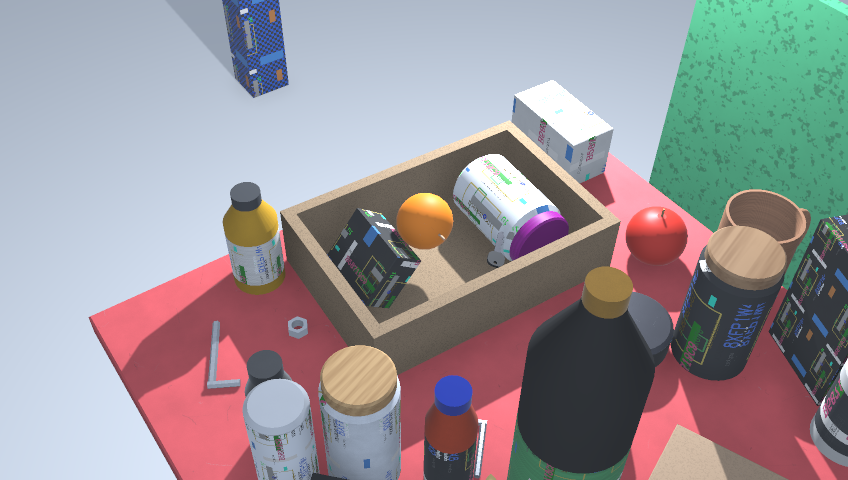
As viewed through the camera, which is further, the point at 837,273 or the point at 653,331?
the point at 653,331

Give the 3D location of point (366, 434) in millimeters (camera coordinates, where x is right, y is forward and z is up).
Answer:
(-46, 710, -155)

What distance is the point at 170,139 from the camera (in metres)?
2.554

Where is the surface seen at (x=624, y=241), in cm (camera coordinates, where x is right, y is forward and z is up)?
(23.0, 102.1, -0.2)

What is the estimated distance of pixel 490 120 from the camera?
263.5cm

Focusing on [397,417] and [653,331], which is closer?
[397,417]

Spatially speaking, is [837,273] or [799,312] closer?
[837,273]

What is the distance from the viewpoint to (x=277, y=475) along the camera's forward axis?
0.731 meters

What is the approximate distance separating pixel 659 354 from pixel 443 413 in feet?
0.915

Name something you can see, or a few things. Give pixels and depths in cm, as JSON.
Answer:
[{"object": "jar", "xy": [507, 206], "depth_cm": 95.1}, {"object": "nut", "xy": [295, 323], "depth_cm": 92.4}]

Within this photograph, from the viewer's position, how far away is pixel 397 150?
253.3 centimetres

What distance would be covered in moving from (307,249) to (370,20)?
2.236 metres

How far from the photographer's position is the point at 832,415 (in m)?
0.802

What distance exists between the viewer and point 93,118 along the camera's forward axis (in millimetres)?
2617

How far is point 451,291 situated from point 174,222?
1.606m

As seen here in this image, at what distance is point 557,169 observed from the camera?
0.994 metres

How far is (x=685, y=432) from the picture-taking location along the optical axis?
81.9 centimetres

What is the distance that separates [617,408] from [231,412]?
415mm
